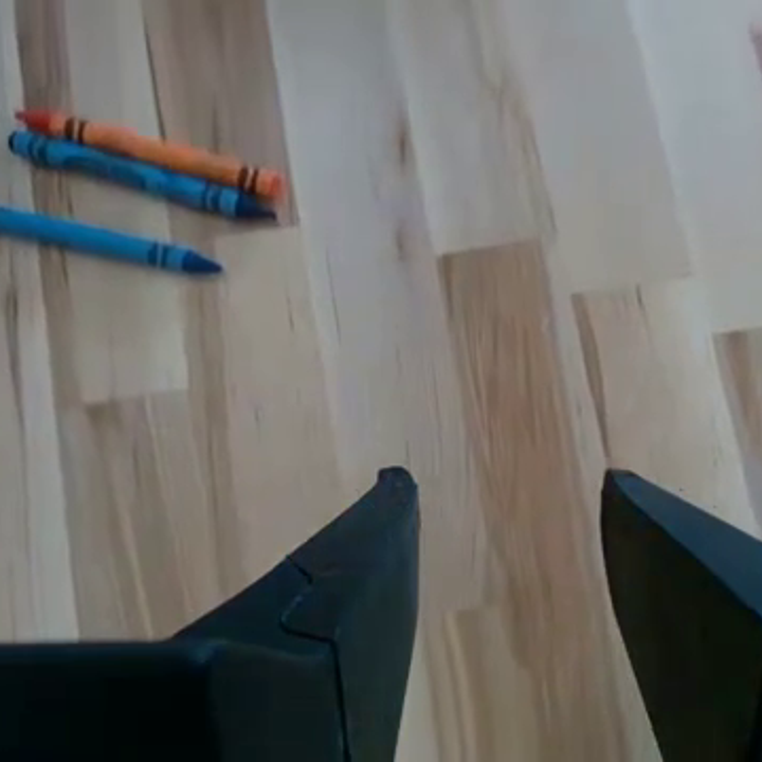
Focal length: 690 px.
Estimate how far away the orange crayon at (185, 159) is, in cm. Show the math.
Physical size ≈ 9.2 cm
Edge pixels: (22, 112), (282, 187)
Apparent size = √((282 - 22)² + (187 - 112)²) = 271 px
Distance = focal length · physical size / apparent size = 690 · 9.2 / 271 = 23.4 cm
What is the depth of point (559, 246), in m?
0.242
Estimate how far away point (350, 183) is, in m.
0.241
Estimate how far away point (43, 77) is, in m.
0.240
